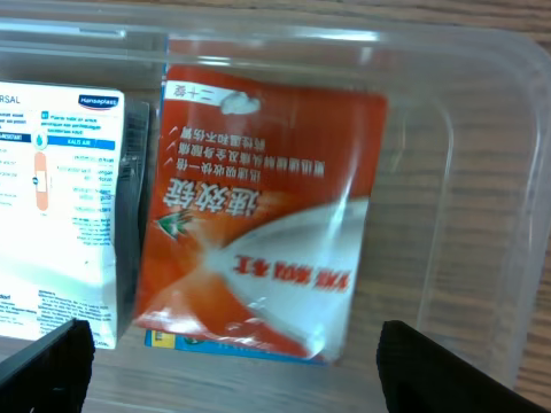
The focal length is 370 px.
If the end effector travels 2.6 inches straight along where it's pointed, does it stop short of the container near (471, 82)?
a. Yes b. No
a.

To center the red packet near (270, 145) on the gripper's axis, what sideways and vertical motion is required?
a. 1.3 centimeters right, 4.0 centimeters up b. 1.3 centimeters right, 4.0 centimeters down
a.

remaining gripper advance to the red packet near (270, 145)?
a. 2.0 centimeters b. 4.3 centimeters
b.

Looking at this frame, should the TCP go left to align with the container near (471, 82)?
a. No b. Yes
a.

